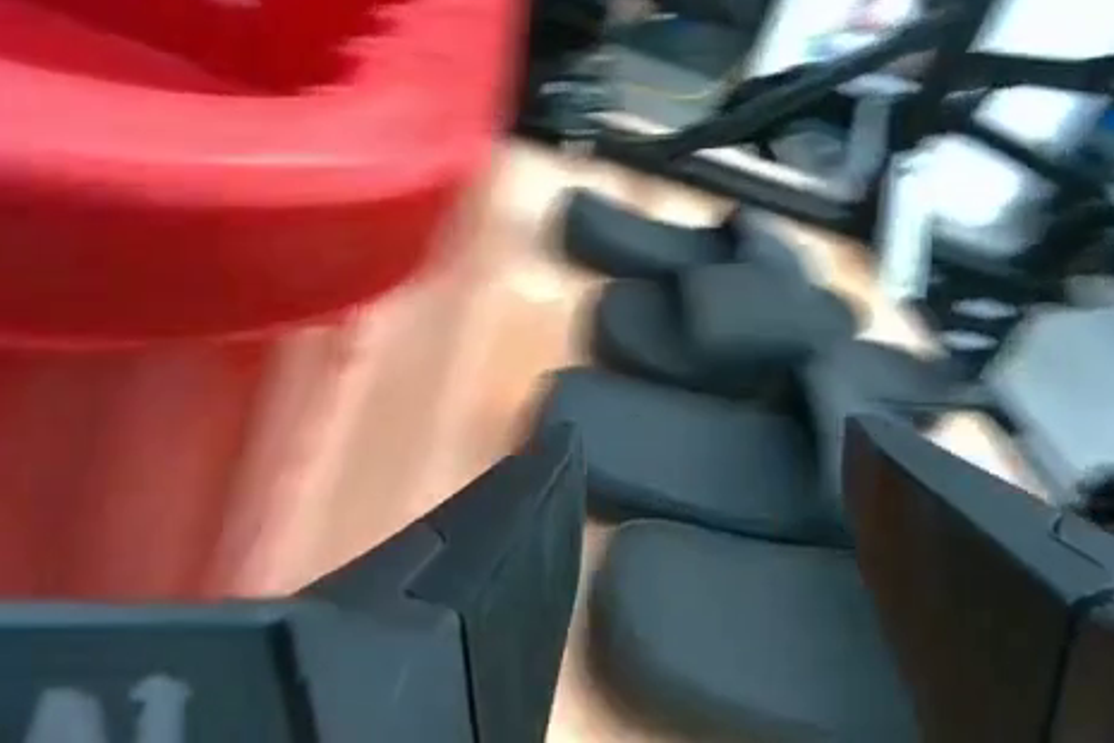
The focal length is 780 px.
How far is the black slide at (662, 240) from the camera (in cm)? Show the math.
Real size ~ 17.0 cm
Edge pixels: (562, 228), (799, 257)
Size in pixels = sqrt((799 - 562)**2 + (257 - 228)**2) = 239 px
Distance from the camera = focal length * real size / size in pixels = 780 * 17.0 / 239 = 55.5 cm
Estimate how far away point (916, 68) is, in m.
0.75
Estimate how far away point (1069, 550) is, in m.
0.07
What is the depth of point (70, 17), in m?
0.53
